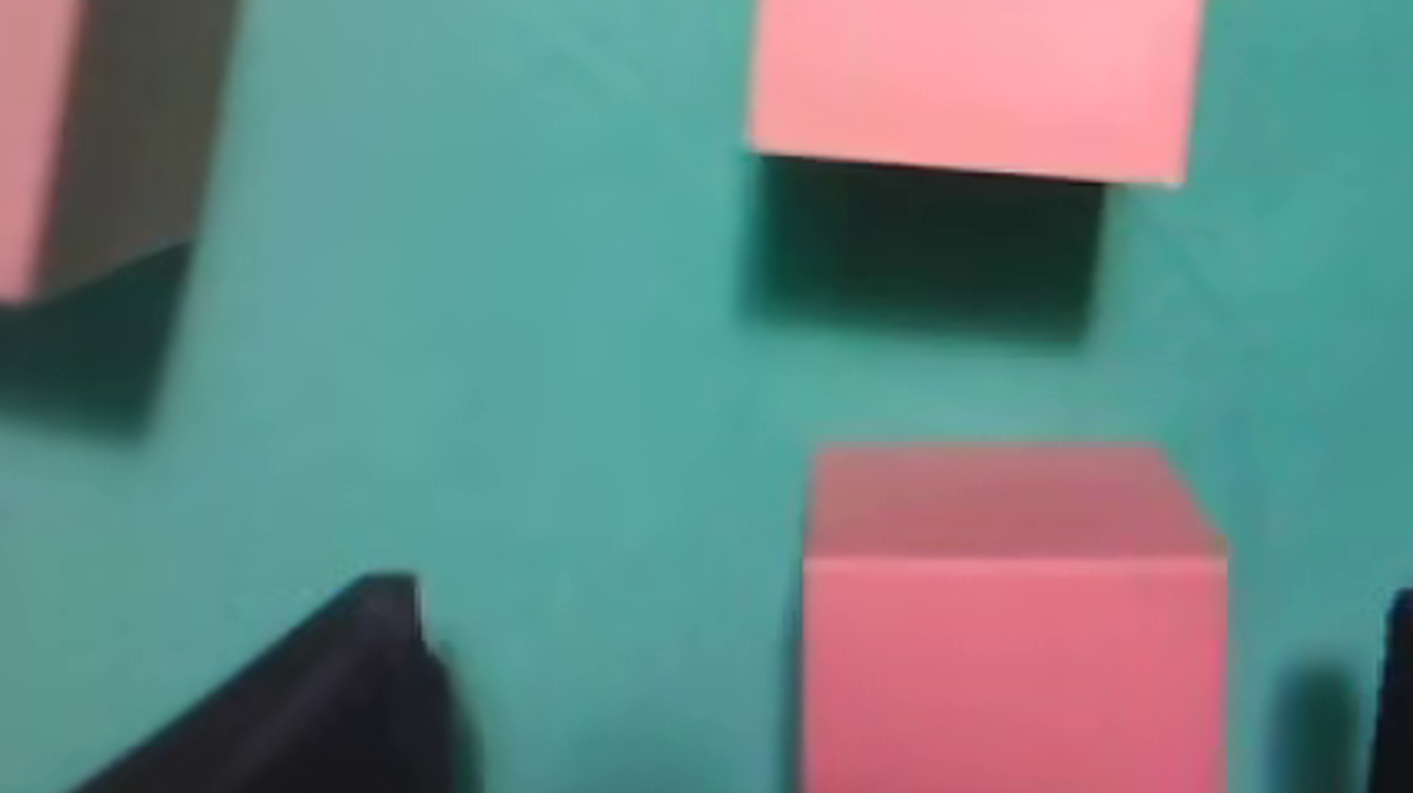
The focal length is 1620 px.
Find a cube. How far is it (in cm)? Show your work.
Location: (1016, 602)
Opposite edges: (804, 703), (1225, 703)
Apparent size = 1225 - 804 = 421 px
Real size ≈ 2.9 cm
Depth = focal length * real size / apparent size = 1620 * 2.9 / 421 = 11.2 cm
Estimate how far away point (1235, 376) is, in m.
0.145
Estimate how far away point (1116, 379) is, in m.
0.143
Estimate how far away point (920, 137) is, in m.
0.110
